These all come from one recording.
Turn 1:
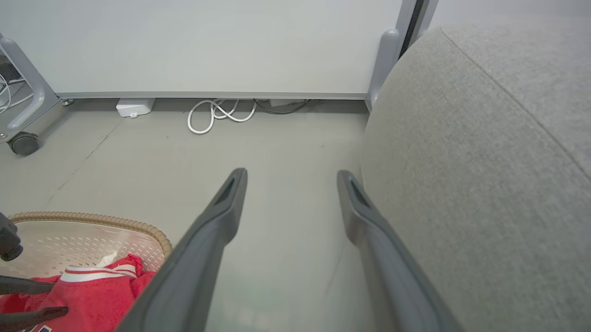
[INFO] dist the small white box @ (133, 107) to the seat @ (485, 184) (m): 0.83
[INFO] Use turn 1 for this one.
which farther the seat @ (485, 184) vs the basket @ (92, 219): basket
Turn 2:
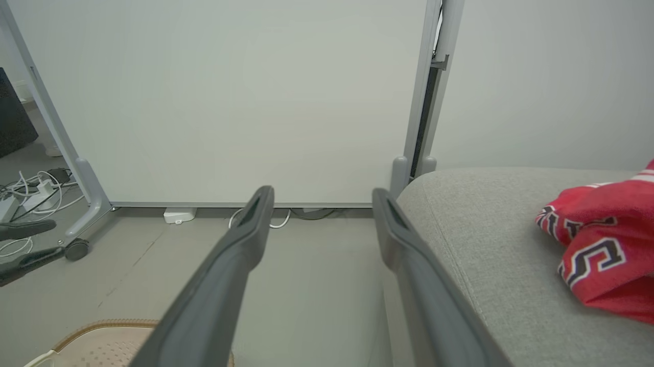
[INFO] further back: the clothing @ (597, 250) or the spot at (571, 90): spot at (571, 90)
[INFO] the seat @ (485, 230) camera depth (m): 0.28
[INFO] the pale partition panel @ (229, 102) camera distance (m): 0.64
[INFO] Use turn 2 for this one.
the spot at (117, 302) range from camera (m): 0.59
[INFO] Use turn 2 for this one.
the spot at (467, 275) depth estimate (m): 0.25
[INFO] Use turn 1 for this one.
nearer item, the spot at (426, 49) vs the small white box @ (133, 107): spot at (426, 49)
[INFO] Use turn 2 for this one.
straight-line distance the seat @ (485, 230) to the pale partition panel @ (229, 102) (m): 0.61
